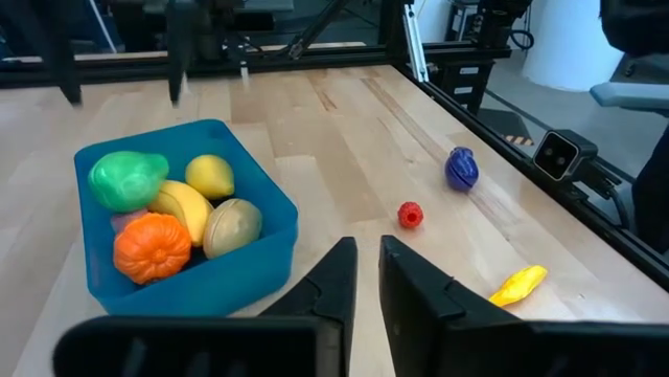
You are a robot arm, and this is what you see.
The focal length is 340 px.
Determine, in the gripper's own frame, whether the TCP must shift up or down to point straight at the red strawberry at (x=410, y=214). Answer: down
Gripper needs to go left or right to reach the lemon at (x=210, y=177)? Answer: left
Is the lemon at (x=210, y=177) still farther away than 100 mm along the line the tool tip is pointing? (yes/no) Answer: Yes
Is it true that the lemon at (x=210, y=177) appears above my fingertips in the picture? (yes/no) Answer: Yes
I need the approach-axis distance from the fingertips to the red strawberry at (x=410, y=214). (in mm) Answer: 185
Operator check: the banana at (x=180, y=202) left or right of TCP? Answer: left
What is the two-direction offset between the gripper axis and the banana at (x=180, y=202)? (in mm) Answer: 141 to the left and 48 down
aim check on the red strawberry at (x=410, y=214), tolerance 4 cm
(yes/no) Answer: No
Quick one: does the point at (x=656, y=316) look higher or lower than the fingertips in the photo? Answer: Lower
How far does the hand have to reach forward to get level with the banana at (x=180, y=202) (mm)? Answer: 163
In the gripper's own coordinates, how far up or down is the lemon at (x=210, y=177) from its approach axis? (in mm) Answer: 36 down
